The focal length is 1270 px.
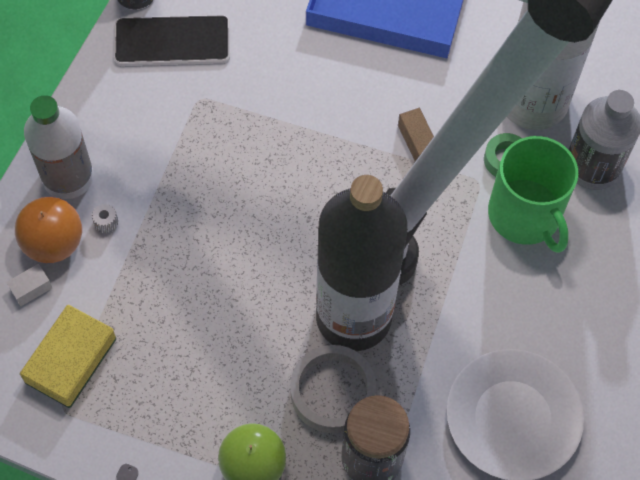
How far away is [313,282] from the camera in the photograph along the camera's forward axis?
147.0cm

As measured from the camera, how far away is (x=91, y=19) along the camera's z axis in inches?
96.90

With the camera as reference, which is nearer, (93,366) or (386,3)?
(93,366)

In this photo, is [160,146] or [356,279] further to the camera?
[160,146]

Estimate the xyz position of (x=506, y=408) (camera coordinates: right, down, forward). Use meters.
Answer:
(0.207, 0.187, 1.403)

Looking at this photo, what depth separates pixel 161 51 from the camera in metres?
1.595

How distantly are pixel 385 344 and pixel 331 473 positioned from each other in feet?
0.531

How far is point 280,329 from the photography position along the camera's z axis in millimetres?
1444

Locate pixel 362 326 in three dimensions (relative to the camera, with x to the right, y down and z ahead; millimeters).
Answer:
(46, 93, 1366)

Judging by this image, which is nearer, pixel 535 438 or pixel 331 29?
pixel 535 438

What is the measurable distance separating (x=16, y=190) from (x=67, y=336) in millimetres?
218

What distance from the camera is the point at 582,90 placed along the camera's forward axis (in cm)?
158.8

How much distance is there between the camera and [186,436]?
1.388 meters

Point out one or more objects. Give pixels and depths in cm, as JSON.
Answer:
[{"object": "phone", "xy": [172, 40], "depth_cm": 160.2}, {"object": "bottle", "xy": [605, 139], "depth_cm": 143.3}]

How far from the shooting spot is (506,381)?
1.417m

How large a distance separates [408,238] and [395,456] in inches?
9.50

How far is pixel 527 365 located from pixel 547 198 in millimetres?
219

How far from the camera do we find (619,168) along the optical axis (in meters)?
1.491
